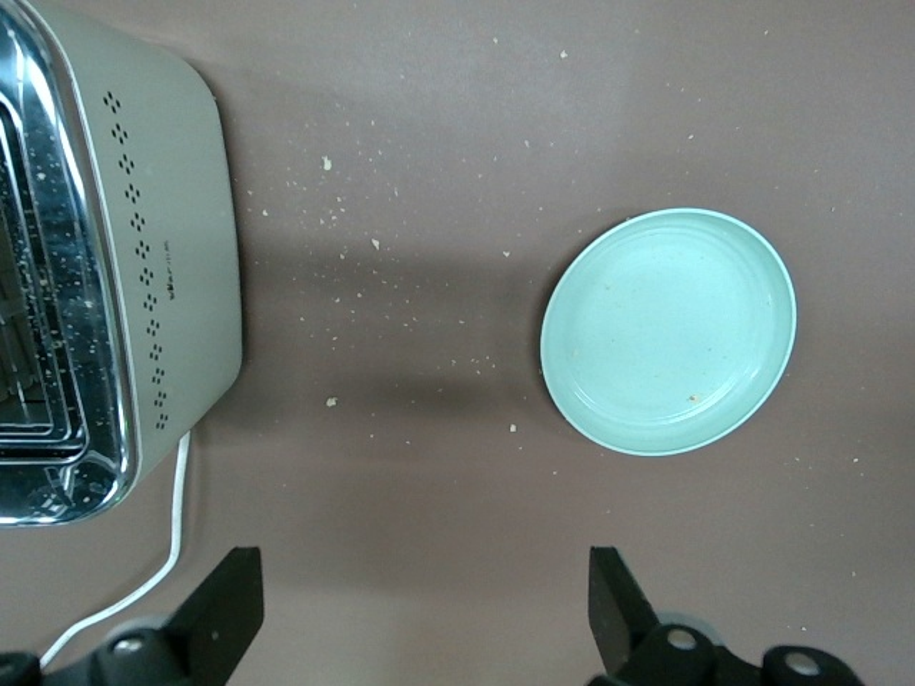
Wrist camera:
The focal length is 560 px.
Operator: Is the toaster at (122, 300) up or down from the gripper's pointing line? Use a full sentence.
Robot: To aim directly at the toaster at (122, 300), the end effector must shift, in its own frame, up.
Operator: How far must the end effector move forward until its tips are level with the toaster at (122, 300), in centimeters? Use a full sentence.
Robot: To be level with the toaster at (122, 300), the gripper must still advance 9.3 centimeters.
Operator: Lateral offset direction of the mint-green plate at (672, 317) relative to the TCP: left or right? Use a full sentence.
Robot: The lateral correction needed for the mint-green plate at (672, 317) is to the right.
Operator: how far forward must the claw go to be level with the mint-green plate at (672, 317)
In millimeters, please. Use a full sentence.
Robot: In the pointing direction, the distance still to close between the jaws and the mint-green plate at (672, 317) is 281 millimeters.
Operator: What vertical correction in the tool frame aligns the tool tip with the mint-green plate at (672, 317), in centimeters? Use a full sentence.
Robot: The up/down move of the end effector in its own frame that lines it up with the mint-green plate at (672, 317) is 6.3 centimeters up.
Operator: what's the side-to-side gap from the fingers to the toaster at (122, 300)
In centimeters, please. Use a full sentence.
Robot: The left/right displacement of the toaster at (122, 300) relative to the tool tip is 14.5 centimeters left.
